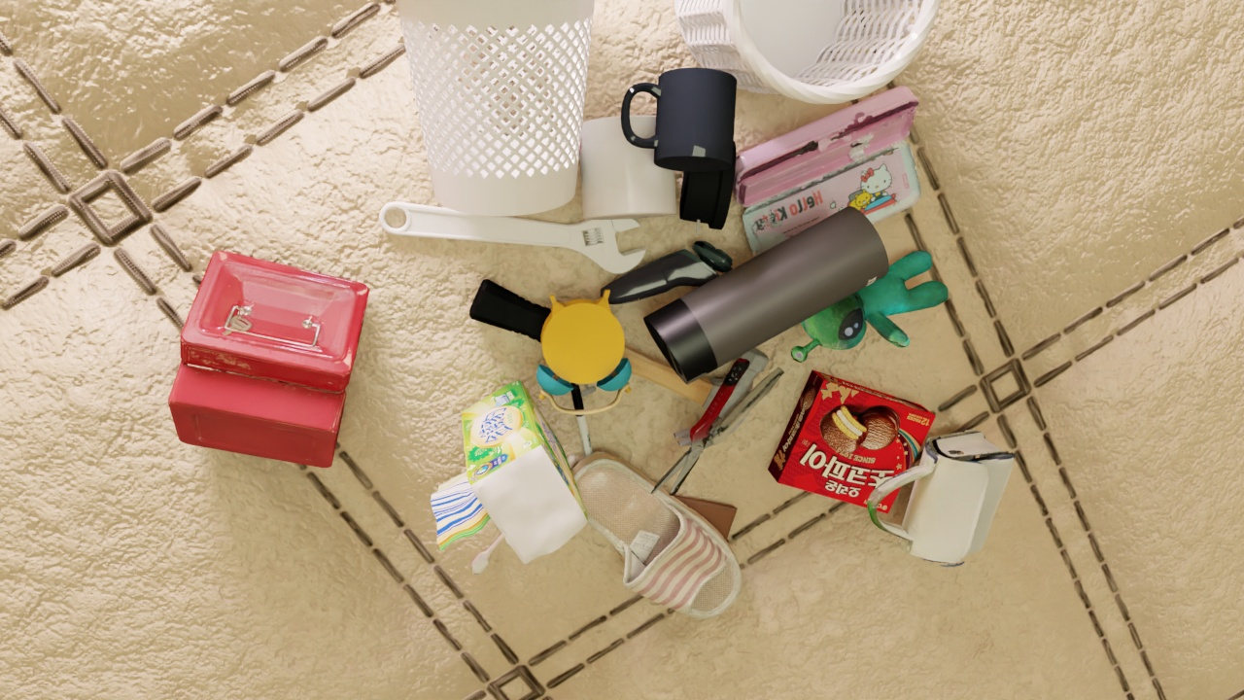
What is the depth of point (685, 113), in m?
0.77
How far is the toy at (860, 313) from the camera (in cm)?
98.2
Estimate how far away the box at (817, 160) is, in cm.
93.9
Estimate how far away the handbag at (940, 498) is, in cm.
104.9
